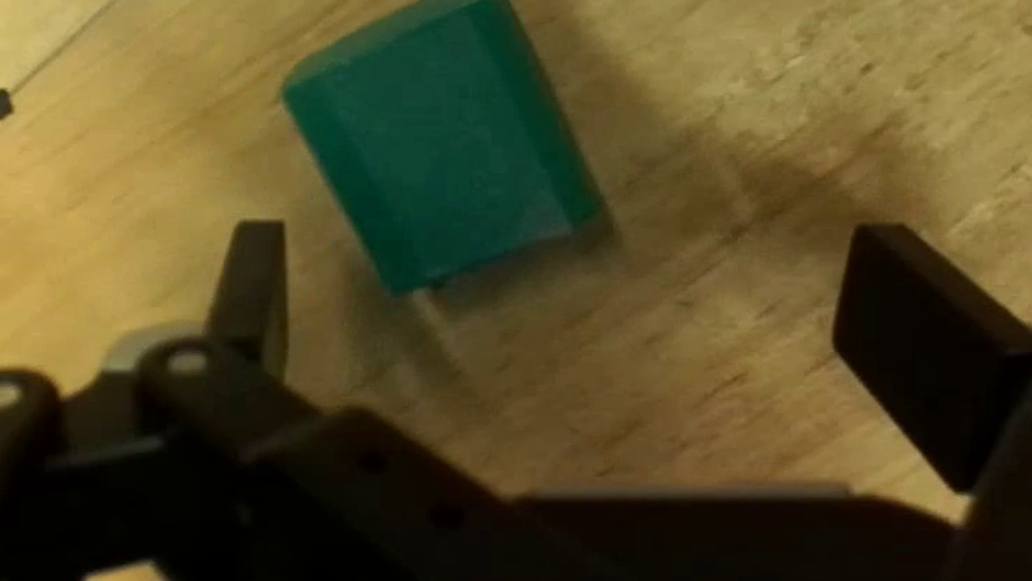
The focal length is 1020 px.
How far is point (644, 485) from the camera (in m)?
0.196
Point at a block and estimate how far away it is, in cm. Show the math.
Position in the image: (450, 130)
Opposite edges: (334, 195), (554, 88)
Size in pixels = sqrt((554 - 334)**2 + (195 - 88)**2) = 245 px
Real size ~ 3.6 cm
Depth = focal length * real size / size in pixels = 1020 * 3.6 / 245 = 15.0 cm
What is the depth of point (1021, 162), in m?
0.172
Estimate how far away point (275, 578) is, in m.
0.097
